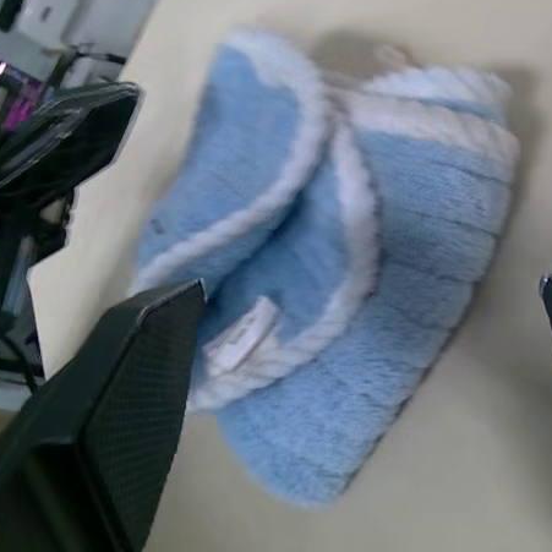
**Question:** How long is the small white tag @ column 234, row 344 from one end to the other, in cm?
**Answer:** 3

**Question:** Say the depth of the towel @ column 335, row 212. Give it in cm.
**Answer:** 13

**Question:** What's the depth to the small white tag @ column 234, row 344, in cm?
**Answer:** 14

